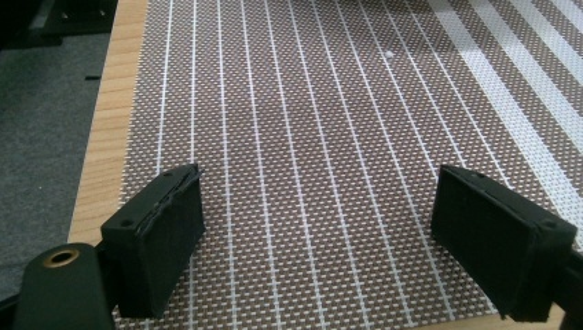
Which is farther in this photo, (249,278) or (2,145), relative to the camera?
(2,145)

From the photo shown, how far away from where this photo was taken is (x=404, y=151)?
0.12m

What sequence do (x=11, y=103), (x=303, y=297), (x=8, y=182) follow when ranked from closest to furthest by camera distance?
(x=303, y=297)
(x=8, y=182)
(x=11, y=103)

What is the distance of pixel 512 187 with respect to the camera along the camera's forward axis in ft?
0.35

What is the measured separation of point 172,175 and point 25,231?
0.98 metres

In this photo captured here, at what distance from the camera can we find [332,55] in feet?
0.46

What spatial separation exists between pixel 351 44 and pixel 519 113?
0.259 feet

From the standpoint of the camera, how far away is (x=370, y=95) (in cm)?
12.9

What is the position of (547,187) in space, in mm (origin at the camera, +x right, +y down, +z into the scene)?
(94, 8, 108)

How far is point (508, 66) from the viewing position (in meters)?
0.14

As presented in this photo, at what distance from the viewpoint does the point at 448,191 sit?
82 millimetres

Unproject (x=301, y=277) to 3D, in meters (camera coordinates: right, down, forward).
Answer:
(0.003, 0.035, 0.093)

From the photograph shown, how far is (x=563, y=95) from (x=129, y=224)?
0.17m

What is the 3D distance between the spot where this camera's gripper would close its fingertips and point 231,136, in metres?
0.04

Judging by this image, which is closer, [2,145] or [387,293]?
[387,293]

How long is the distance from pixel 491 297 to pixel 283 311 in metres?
0.05

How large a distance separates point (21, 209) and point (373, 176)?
3.434ft

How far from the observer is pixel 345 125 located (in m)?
0.12

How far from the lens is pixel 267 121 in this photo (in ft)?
0.40

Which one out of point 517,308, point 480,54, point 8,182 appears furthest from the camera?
point 8,182

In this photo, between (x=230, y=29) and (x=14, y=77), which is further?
(x=14, y=77)

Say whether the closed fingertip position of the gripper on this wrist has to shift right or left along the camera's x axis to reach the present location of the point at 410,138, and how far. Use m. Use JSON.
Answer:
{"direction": "right", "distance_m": 0.038}

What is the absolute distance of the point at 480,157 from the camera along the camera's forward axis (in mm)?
114

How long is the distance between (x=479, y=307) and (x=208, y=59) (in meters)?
0.14

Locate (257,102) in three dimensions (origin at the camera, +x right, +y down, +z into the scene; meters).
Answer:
(-0.014, -0.027, 0.127)

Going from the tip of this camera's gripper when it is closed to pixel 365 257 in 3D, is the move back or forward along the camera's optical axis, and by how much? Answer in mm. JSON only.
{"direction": "back", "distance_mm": 18}

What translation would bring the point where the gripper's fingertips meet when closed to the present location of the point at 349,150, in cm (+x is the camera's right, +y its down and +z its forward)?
(1.3, -1.3, 0.2)
